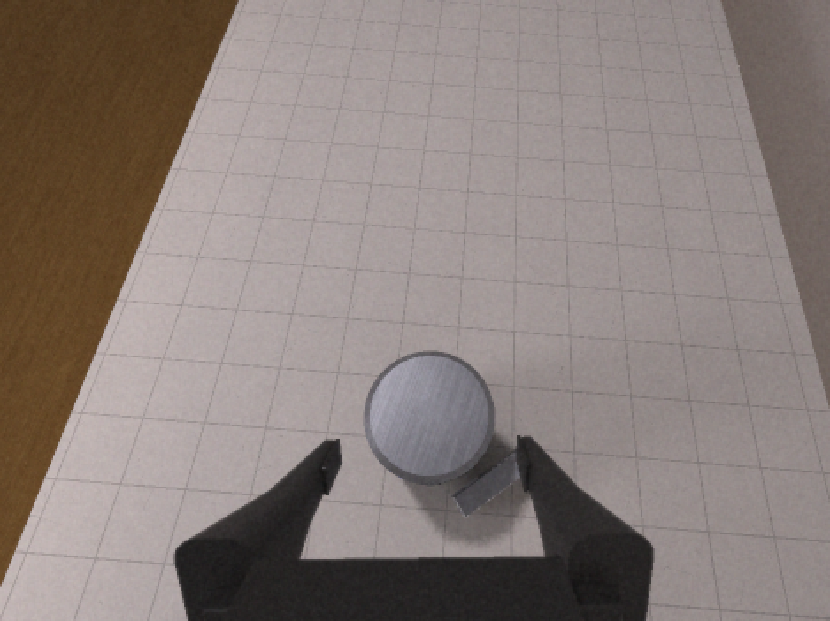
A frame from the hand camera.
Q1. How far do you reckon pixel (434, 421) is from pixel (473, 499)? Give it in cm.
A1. approx. 8.5 cm

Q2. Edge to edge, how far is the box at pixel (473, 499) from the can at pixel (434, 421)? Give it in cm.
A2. approx. 0.9 cm

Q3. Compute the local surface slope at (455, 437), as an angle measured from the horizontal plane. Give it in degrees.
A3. approx. 0 deg

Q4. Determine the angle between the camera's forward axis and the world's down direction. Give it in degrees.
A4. approx. 23 deg

